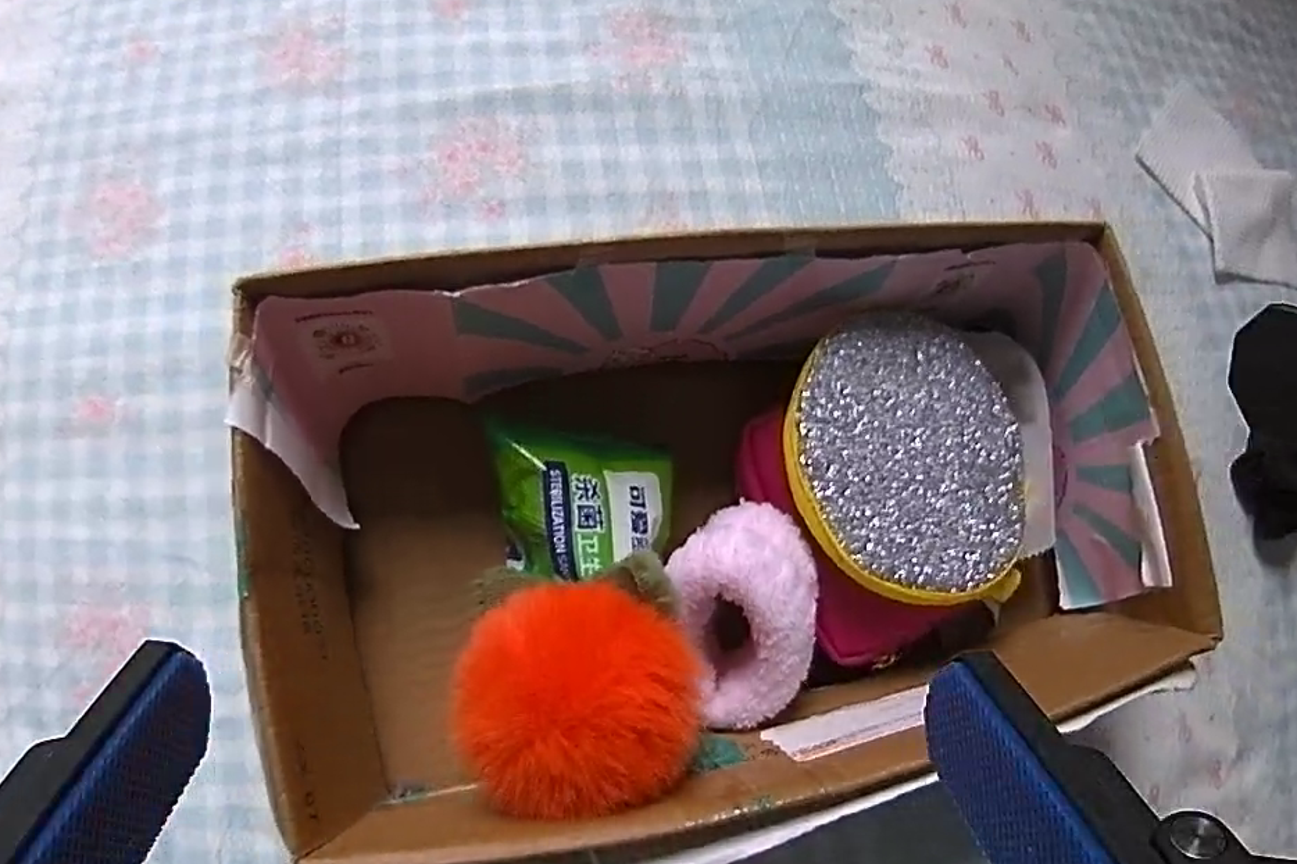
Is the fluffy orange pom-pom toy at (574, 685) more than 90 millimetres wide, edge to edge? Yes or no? no
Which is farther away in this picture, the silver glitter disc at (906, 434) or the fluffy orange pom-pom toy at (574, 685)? The silver glitter disc, it's more distant.
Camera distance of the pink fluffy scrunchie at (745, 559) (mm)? Roughly 261 millimetres.
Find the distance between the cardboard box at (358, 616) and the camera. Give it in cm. Looks like 30.7 centimetres.
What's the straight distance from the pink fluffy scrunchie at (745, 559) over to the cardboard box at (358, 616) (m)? Just about 0.144 metres.
